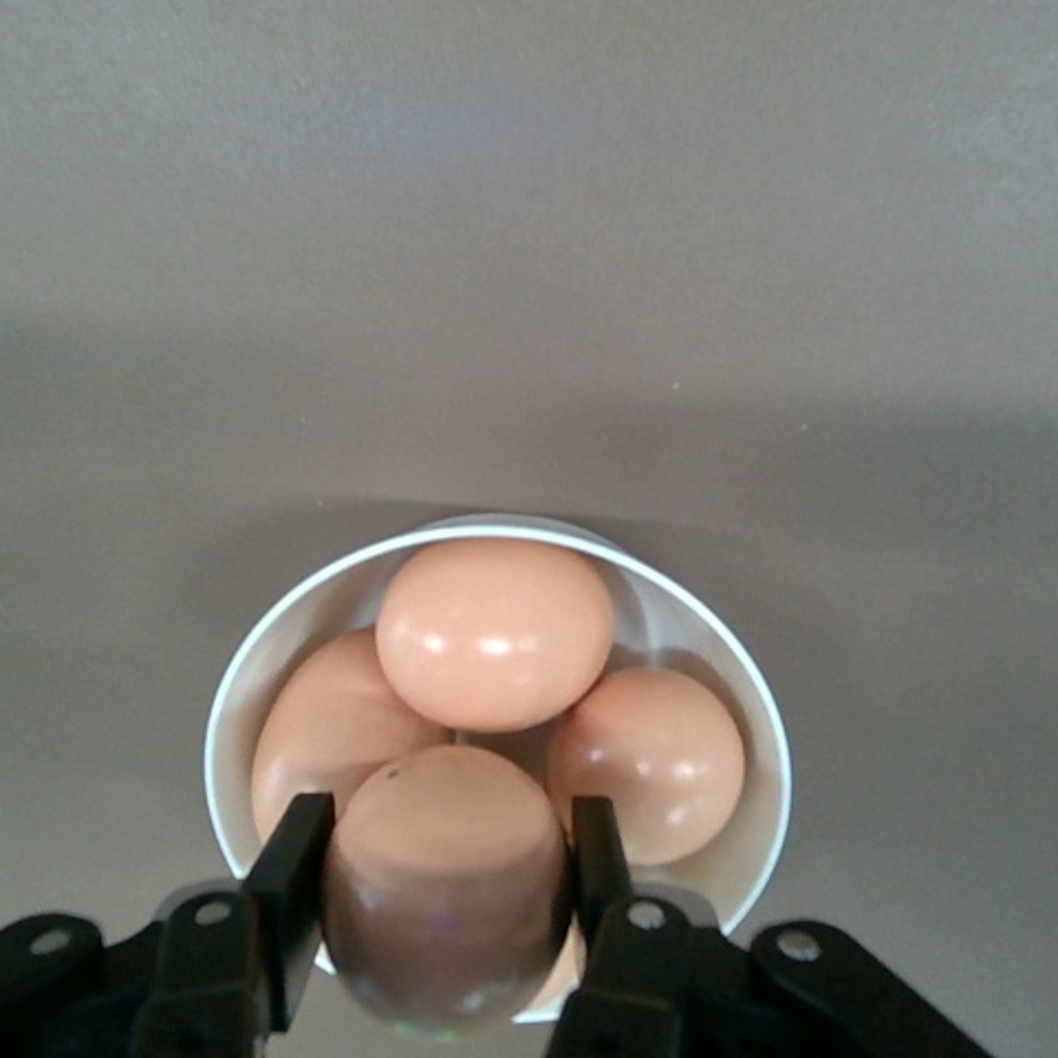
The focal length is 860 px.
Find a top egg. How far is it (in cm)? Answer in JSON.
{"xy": [492, 633], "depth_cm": 15.8}
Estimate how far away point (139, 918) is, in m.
0.25
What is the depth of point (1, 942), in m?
0.11
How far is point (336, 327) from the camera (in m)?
0.19
